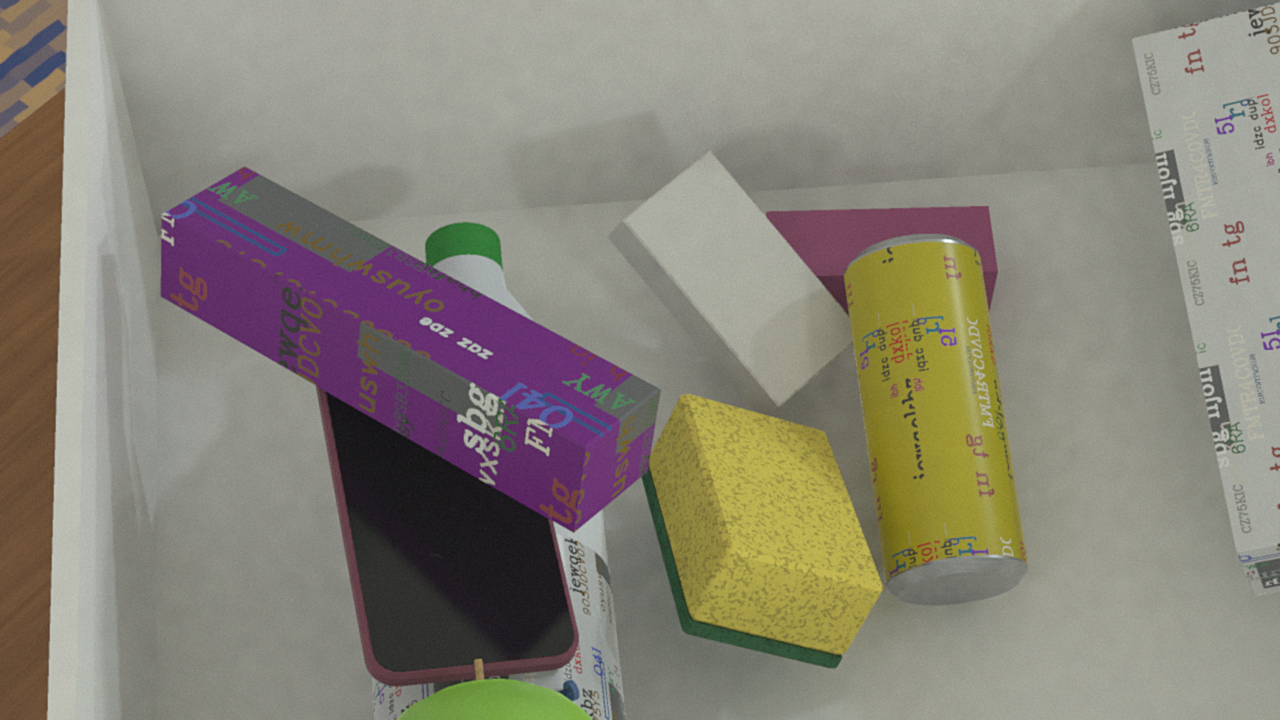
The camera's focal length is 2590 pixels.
Say the depth of the sponge @ (758, 533).
A. 308.5 cm
B. 167.6 cm
C. 91.0 cm
D. 49.5 cm
C
Say the depth of the box @ (734, 284).
A. 232.9 cm
B. 354.4 cm
C. 100.5 cm
D. 153.0 cm
C
Say the depth of the spot at (418, 79).
A. 101.7 cm
B. 354.9 cm
C. 190.0 cm
D. 662.9 cm
A
Say the depth of the can @ (934, 421).
A. 164.2 cm
B. 32.5 cm
C. 55.7 cm
D. 95.7 cm
D
